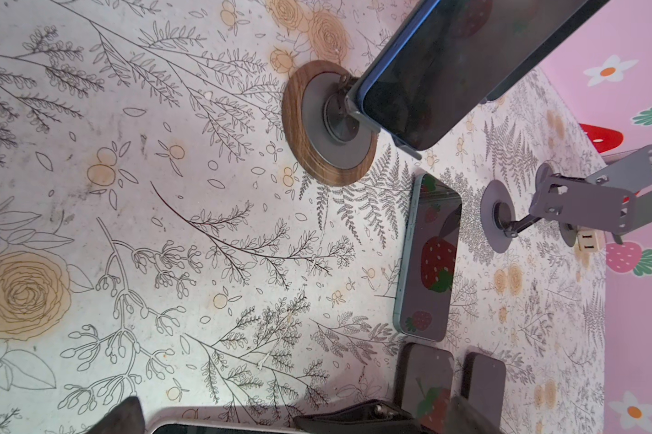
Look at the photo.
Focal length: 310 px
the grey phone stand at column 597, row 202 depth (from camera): 32 cm
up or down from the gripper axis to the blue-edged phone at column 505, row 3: up
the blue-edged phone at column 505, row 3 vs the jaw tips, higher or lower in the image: higher
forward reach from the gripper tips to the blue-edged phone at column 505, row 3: 12 cm
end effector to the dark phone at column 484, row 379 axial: 17 cm
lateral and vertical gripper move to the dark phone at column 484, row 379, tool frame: right: 21 cm; down: 19 cm
